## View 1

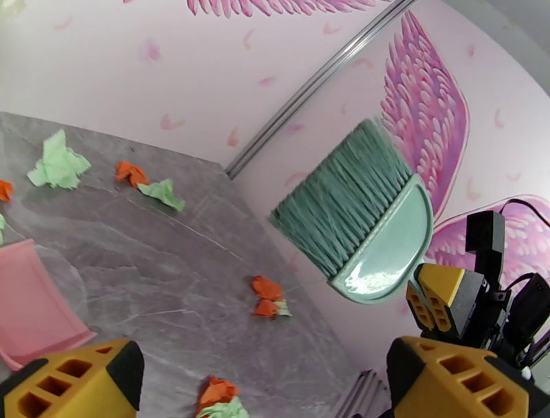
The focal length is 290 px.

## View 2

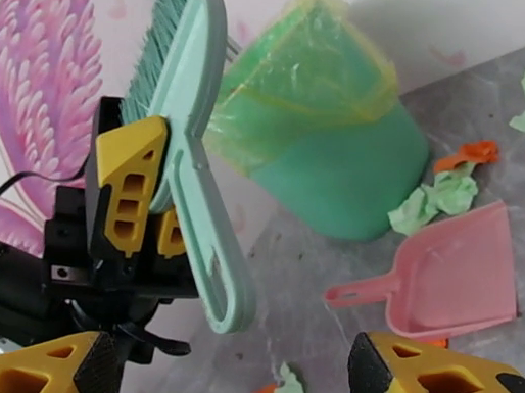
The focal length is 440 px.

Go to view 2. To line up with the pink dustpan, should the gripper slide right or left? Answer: Right.
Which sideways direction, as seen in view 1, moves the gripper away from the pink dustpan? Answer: Right.
